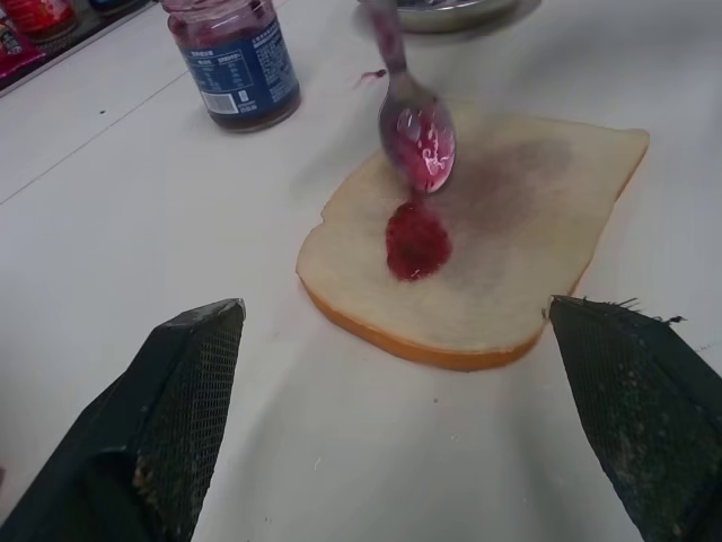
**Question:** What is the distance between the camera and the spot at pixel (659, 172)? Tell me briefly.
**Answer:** The camera is 0.189 m from the spot at pixel (659, 172).

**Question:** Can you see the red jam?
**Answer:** Yes.

